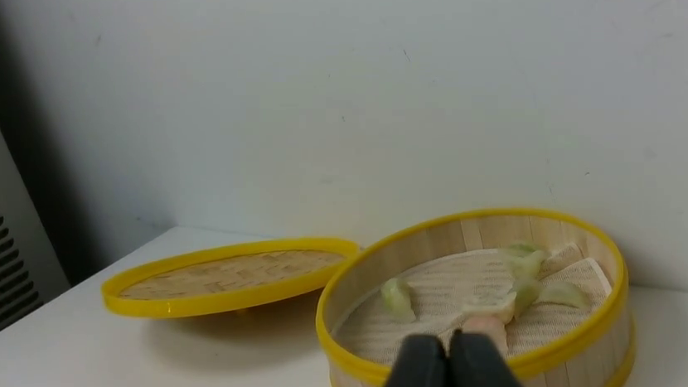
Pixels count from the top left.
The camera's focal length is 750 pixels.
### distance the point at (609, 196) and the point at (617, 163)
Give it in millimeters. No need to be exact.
36 millimeters

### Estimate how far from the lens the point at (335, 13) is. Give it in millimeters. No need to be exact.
758 millimeters

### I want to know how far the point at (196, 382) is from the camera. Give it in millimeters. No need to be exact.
720 millimeters

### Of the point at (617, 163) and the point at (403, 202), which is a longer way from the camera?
the point at (403, 202)

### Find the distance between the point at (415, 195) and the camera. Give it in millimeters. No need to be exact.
805 millimeters

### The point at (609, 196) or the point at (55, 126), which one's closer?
the point at (609, 196)

